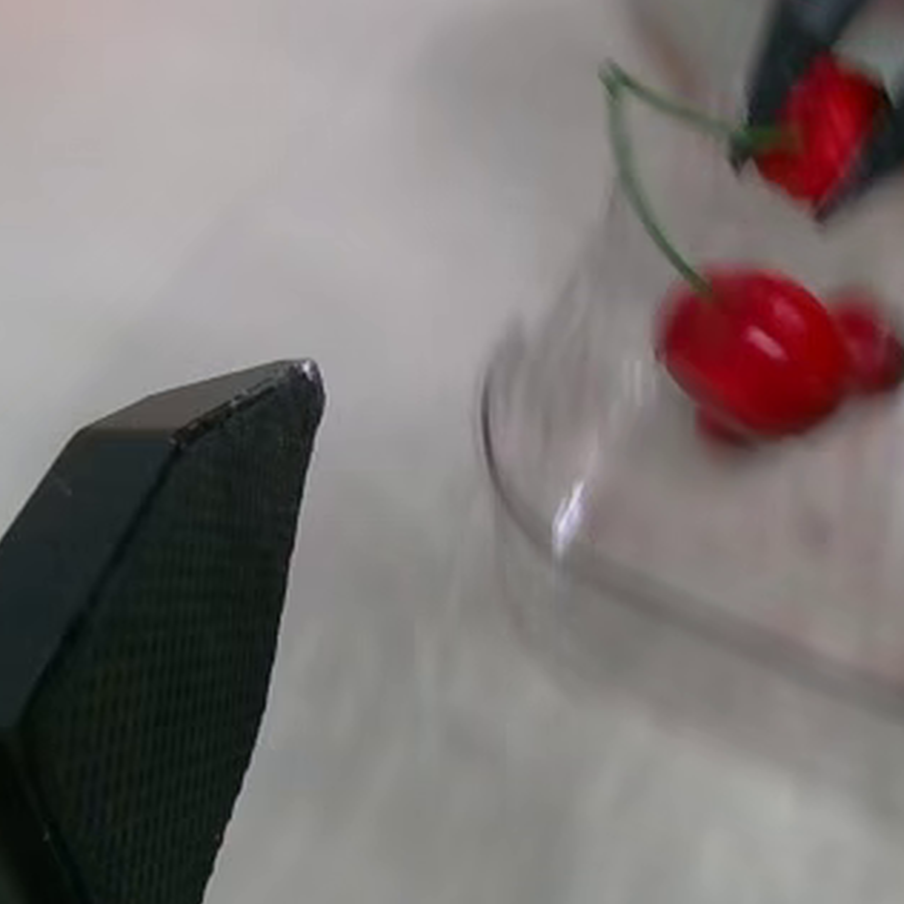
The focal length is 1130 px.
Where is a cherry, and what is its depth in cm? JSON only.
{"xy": [753, 344], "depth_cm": 27.4}
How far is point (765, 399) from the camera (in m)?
0.28
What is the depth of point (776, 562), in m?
0.29
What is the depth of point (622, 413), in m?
0.31
